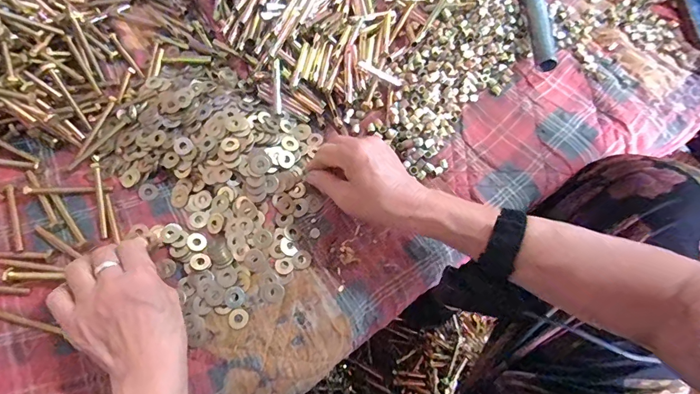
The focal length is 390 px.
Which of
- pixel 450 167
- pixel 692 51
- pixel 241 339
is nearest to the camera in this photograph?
pixel 241 339

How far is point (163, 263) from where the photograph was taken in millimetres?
383

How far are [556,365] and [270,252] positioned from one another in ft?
1.057

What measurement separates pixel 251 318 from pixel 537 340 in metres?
0.305

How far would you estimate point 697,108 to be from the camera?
1.745 ft

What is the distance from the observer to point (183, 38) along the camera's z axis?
49.7 cm

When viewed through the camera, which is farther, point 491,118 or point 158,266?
point 491,118

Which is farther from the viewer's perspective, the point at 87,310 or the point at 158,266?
the point at 158,266

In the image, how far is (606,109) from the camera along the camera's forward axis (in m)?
0.504

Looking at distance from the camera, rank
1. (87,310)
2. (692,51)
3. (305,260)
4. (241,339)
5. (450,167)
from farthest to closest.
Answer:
1. (692,51)
2. (450,167)
3. (305,260)
4. (241,339)
5. (87,310)

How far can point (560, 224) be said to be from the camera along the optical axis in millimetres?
325

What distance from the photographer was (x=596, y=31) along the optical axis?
0.562 metres

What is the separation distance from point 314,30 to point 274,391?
0.409m

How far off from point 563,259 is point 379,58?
12.51 inches

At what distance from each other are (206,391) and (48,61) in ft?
1.338

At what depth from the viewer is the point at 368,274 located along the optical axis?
405 mm

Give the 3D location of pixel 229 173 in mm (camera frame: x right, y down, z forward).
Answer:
(-127, -25, 401)

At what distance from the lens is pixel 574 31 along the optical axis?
1.828 ft

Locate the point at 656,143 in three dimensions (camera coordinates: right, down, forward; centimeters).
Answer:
(37.8, -6.6, 50.3)

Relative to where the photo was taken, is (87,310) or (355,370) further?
(355,370)

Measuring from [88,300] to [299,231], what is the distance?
0.648 ft

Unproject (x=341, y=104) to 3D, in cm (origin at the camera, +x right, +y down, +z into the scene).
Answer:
(-1.2, -11.3, 47.5)

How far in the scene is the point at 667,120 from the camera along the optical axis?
514 millimetres
